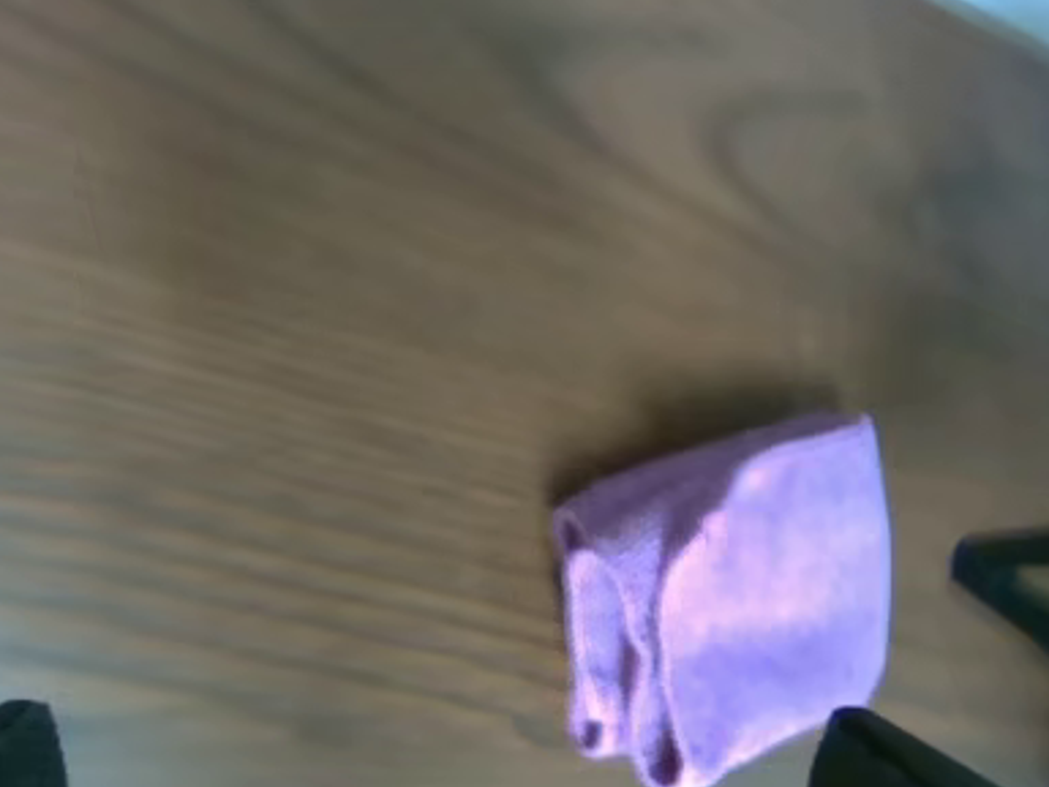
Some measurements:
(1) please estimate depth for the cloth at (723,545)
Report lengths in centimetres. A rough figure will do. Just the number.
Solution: 30
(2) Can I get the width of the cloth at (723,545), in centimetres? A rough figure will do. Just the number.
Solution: 12
